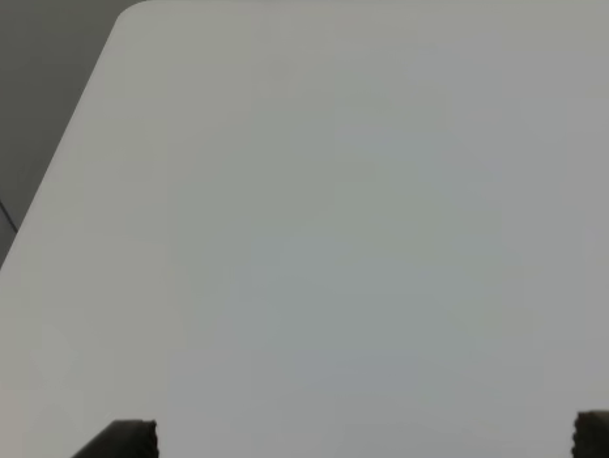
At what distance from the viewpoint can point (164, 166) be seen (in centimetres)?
51.2

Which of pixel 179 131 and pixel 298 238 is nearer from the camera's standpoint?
pixel 298 238

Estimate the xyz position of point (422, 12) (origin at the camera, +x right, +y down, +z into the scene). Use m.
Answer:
(0.090, -0.164, 0.607)

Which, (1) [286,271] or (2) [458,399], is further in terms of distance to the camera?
(1) [286,271]

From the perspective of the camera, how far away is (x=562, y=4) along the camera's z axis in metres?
0.601

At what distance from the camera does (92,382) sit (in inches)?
16.07

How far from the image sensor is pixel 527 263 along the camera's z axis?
43.9 cm

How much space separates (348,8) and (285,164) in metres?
0.177

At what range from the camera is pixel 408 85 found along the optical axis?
1.804 feet

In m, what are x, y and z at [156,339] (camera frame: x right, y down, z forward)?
(-0.078, 0.058, 0.423)

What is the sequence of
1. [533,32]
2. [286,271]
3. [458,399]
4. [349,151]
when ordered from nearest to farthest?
[458,399], [286,271], [349,151], [533,32]

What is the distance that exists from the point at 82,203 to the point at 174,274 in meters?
0.086

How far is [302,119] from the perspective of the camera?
53.4cm

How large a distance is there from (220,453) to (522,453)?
0.462 ft

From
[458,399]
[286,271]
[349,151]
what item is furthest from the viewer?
[349,151]

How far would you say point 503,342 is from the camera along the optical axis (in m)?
0.406

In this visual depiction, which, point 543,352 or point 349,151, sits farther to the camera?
point 349,151

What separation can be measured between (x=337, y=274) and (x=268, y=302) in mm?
42

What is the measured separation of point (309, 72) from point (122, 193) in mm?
162

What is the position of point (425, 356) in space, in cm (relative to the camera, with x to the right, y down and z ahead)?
(6.2, 6.5, 40.3)

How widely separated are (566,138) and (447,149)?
0.249ft

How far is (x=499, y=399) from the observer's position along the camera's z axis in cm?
38.4

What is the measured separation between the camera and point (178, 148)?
522 mm
